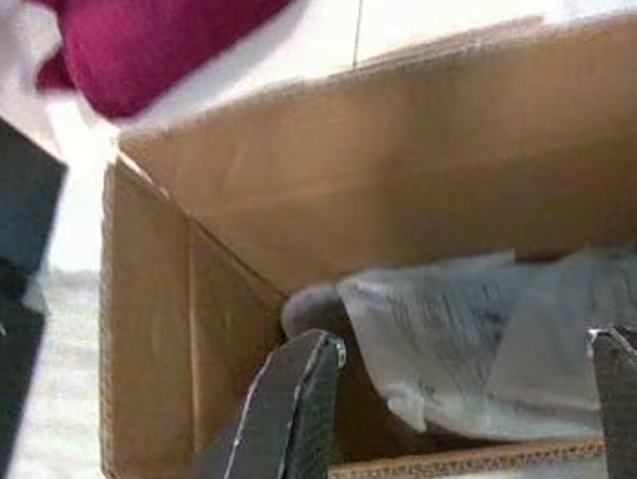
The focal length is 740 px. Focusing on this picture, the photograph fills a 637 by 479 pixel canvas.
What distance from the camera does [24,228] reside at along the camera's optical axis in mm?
856

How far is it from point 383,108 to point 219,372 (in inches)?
7.98

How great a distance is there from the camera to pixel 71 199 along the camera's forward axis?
90.0cm

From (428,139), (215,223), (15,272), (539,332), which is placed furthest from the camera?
(15,272)

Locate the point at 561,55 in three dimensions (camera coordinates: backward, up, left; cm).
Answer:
(-34.0, 8.7, -11.4)

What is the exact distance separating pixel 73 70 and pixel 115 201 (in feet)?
1.793

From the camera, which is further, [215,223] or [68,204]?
[68,204]

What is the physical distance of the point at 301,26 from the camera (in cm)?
90.4

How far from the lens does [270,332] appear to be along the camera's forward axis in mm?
586

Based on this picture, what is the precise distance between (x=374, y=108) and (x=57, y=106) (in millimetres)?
678

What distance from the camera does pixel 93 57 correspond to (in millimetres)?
860

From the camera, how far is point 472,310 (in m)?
0.586

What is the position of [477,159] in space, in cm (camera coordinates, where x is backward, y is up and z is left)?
(-42.3, 4.6, -9.2)

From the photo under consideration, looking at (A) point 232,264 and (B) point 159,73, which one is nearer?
(A) point 232,264

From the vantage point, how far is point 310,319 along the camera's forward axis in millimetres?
601

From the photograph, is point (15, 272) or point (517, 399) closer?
point (517, 399)

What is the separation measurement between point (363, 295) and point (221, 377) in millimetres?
145

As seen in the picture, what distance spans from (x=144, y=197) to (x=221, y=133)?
2.33 inches

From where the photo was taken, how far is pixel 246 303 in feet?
1.786

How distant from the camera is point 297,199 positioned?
458 mm

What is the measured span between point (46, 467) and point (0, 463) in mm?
51

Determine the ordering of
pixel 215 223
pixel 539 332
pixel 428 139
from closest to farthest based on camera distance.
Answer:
pixel 428 139, pixel 215 223, pixel 539 332

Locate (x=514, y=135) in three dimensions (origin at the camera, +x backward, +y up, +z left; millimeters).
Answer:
(-399, 57, -107)
